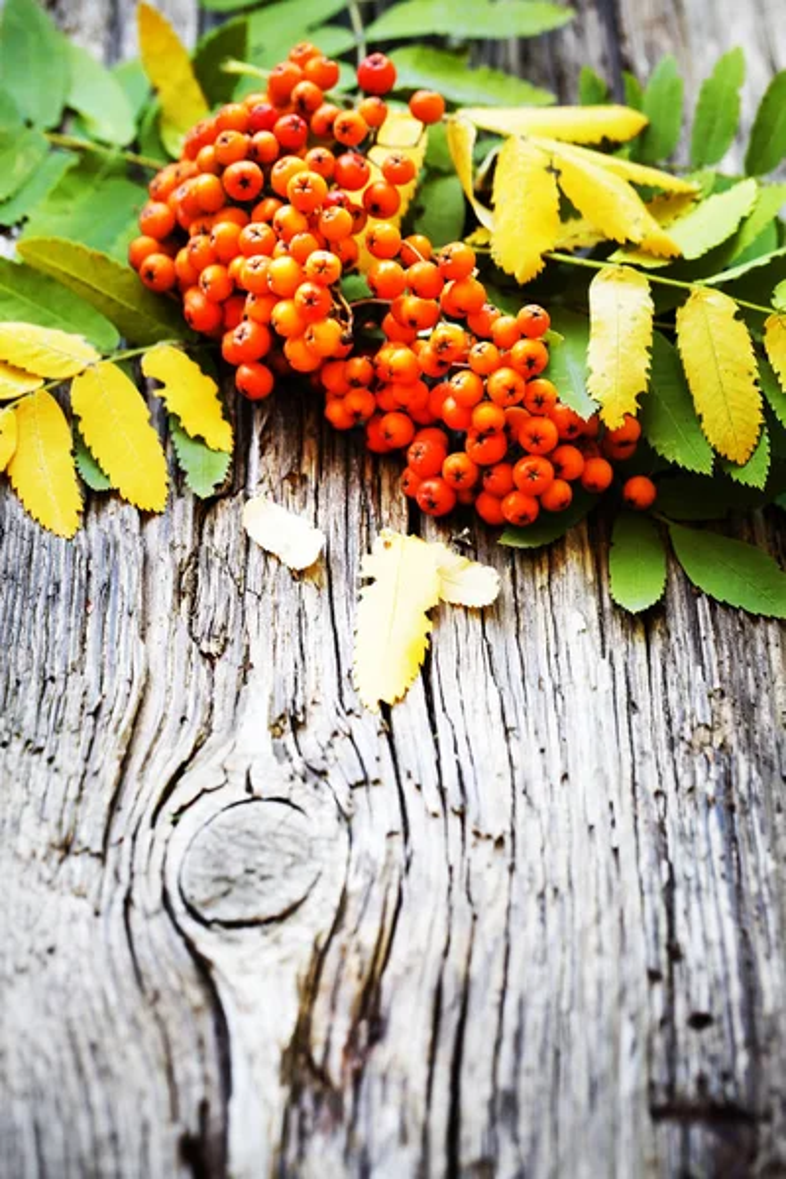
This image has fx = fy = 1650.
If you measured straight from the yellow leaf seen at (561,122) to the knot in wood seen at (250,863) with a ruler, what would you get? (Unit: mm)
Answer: 191
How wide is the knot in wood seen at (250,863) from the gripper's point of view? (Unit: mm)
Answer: 30
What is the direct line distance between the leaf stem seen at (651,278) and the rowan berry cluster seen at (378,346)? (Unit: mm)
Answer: 67
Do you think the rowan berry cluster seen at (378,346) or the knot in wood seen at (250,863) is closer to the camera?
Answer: knot in wood
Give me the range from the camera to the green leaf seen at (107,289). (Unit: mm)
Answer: 394
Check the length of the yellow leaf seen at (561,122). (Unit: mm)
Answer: 44
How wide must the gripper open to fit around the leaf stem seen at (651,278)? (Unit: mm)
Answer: 2
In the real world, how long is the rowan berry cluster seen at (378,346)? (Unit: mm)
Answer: 120
